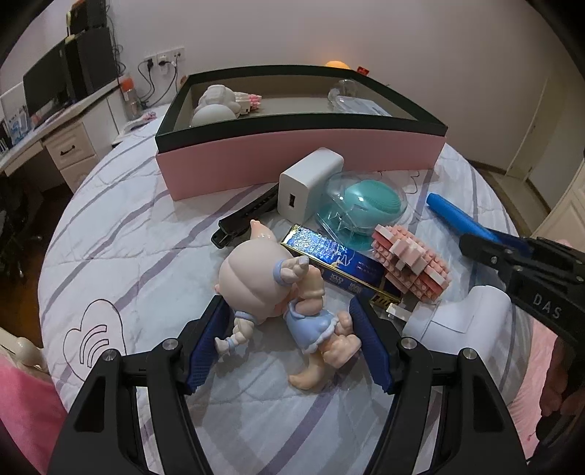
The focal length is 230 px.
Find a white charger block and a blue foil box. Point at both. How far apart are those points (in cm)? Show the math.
White charger block: at (307, 186), depth ≈ 13.2 cm
Blue foil box: at (336, 263), depth ≈ 12.4 cm
Offset in the image plane ≈ 4.8 cm
Depth offset = 13.2 - 12.4 = 0.8 cm
Distance = √(offset in the image plane² + depth offset²) = √(4.8² + 0.8²) = 4.9 cm
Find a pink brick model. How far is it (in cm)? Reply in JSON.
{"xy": [413, 267], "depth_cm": 9.4}
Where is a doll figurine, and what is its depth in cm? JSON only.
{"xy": [278, 292], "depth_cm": 9.1}
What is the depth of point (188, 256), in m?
0.134
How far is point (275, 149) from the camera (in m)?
0.158
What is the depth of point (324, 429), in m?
0.079
